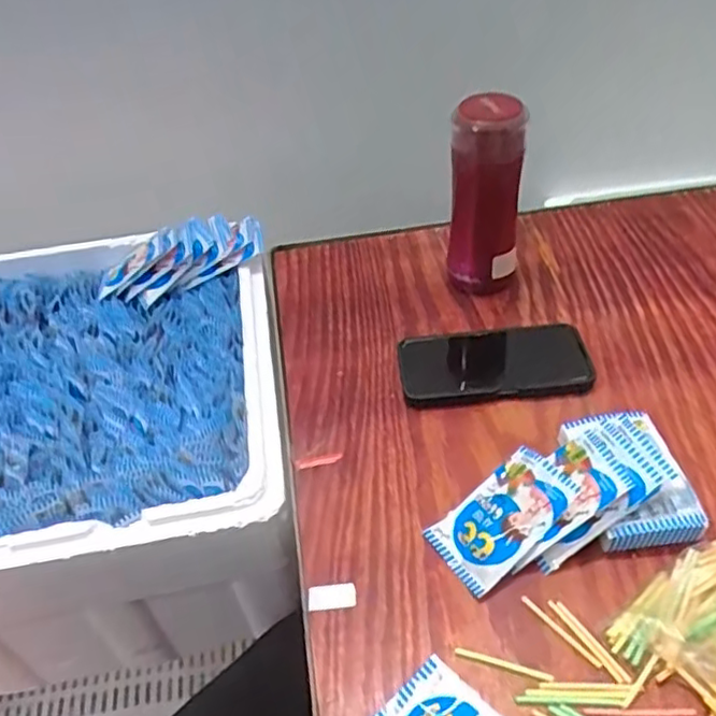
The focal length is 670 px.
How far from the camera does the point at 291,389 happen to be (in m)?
0.608

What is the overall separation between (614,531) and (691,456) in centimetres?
11.7

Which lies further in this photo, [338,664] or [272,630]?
[272,630]

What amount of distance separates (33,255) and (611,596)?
693 mm

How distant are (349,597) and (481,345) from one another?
1.204 ft

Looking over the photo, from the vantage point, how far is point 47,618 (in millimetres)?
560

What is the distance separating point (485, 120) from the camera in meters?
0.583

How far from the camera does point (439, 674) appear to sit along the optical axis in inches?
16.09

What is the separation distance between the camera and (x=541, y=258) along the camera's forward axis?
73.1cm

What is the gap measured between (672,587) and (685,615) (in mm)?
19

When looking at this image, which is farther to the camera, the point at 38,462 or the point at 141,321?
the point at 141,321

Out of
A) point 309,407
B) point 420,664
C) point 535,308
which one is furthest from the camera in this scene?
point 535,308

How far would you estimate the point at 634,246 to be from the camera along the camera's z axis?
72.7cm

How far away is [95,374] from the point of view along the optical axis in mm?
675

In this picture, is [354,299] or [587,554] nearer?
[587,554]

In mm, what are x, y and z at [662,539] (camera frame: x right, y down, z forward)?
(213, 127, 465)

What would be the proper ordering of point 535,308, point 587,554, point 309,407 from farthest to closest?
point 535,308
point 309,407
point 587,554

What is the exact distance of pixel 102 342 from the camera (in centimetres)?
70.9

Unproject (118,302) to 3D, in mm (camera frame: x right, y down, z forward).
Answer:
(-265, -61, 735)

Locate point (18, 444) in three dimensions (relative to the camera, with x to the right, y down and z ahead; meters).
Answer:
(-0.309, 0.079, 0.606)

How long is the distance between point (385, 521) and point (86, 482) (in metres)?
0.264

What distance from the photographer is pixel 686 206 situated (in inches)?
30.64

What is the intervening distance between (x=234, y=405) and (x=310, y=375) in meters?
0.078
